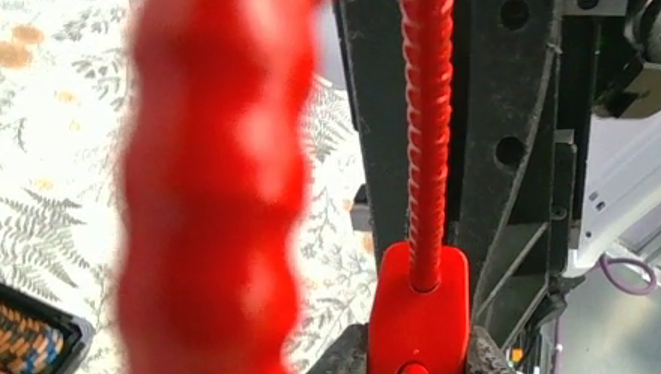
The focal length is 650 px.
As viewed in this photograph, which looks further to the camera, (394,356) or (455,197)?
(455,197)

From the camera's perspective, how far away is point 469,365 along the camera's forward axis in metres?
0.112

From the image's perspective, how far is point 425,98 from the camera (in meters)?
0.095

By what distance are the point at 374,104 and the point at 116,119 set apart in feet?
1.842

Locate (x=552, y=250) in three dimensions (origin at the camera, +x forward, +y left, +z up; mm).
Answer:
(201, -72, -20)

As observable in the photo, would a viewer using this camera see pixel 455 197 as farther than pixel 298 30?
Yes

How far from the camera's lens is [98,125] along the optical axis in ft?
2.192

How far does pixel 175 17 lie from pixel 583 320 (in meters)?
0.795

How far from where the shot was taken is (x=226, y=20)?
1.78 inches

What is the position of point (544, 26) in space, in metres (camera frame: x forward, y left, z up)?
(0.152, -0.051, 0.038)

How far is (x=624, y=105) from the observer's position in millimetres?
277

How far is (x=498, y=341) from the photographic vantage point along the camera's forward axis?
18.9cm

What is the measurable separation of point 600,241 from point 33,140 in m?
0.511

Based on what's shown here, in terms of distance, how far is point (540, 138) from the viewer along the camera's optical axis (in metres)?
0.175

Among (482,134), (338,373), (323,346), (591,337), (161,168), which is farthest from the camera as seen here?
(591,337)

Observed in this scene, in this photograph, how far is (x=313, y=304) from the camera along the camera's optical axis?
0.615 m

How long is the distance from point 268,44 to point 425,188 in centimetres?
6.6

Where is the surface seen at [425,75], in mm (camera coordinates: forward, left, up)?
(93, -14, 16)

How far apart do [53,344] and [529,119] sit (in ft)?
1.312

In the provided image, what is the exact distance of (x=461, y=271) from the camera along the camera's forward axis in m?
0.125

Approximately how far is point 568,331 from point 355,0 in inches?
26.08

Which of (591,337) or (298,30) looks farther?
(591,337)

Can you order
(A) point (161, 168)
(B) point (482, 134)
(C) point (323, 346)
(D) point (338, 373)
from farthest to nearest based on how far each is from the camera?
(C) point (323, 346)
(B) point (482, 134)
(D) point (338, 373)
(A) point (161, 168)
